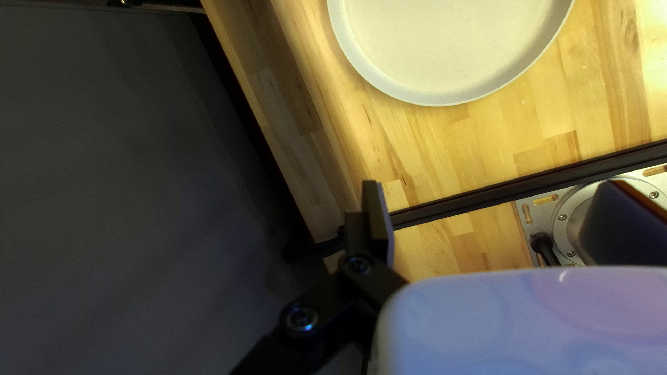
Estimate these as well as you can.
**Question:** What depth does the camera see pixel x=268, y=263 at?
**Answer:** Around 22.4 inches.

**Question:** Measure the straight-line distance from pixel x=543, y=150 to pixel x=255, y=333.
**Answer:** Best guess: 16.8 inches.

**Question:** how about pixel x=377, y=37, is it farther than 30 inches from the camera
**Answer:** no

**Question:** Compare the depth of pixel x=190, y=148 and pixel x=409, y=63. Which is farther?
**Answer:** Pixel x=190, y=148 sits farther back.

